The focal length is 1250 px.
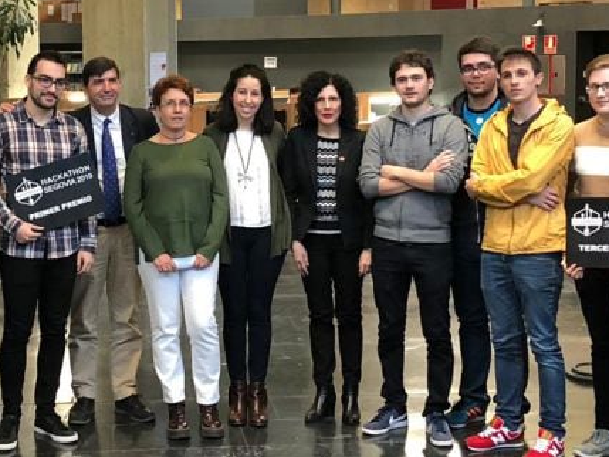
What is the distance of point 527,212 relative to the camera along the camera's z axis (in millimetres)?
5367

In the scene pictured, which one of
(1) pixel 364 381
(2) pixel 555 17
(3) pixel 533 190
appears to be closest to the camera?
(3) pixel 533 190

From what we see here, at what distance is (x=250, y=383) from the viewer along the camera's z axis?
6.10 metres

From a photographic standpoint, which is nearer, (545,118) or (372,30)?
(545,118)

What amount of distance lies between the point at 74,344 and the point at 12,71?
1092cm

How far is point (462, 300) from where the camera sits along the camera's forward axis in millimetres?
5873

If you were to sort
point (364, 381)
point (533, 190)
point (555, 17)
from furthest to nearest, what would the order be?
point (555, 17), point (364, 381), point (533, 190)

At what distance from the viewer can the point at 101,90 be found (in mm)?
5833

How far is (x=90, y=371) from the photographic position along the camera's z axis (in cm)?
607

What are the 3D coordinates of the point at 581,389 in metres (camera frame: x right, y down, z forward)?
(1.53, 0.90, 7.03)

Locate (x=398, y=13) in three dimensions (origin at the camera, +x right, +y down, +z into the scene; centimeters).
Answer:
(151, -350, 2056)

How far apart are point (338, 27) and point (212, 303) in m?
15.6

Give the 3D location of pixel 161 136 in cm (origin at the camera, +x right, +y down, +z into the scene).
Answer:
(-66, -42, 569)

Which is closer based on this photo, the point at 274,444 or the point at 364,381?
the point at 274,444

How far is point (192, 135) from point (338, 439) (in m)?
1.59

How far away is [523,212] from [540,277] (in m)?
0.29

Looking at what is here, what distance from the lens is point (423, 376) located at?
7267 mm

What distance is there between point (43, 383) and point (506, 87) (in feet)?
8.22

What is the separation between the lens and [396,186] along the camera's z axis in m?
5.56

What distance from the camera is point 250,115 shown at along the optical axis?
5.80 metres

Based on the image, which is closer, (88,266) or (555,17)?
(88,266)

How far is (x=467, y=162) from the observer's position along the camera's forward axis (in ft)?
18.4

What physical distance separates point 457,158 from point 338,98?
2.25ft
